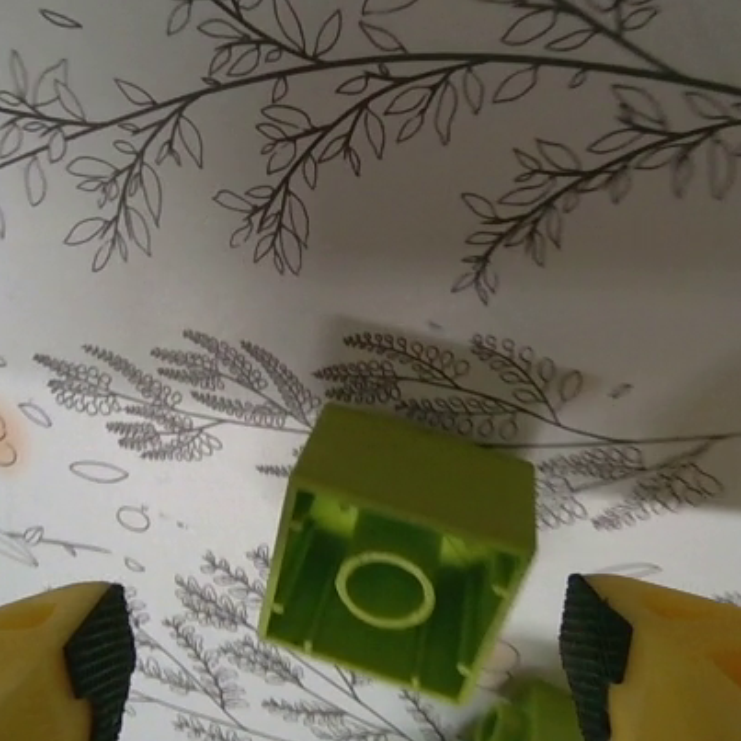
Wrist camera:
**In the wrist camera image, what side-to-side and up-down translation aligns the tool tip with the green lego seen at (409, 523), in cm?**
right: 0.9 and up: 0.5

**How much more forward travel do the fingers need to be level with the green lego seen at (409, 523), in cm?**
1.2

